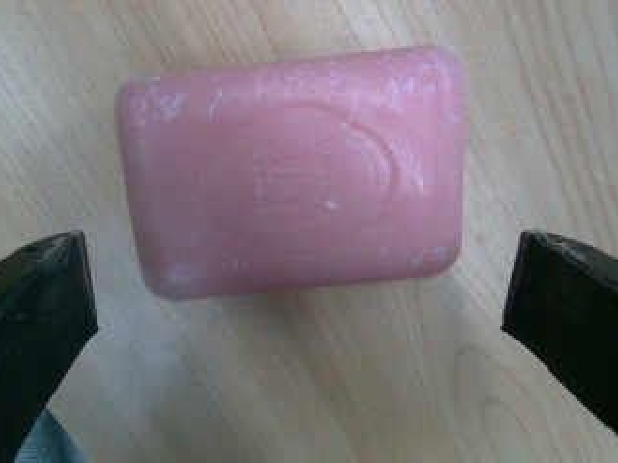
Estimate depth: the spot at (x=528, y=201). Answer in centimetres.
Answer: roughly 12.8 centimetres
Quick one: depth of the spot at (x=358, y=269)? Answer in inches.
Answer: roughly 3.9 inches
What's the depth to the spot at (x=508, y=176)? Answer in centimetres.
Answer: roughly 12.6 centimetres
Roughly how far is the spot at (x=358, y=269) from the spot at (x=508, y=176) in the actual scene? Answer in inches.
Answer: roughly 2.3 inches
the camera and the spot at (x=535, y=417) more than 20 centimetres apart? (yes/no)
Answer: no
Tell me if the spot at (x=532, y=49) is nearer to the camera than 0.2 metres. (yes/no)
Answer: yes
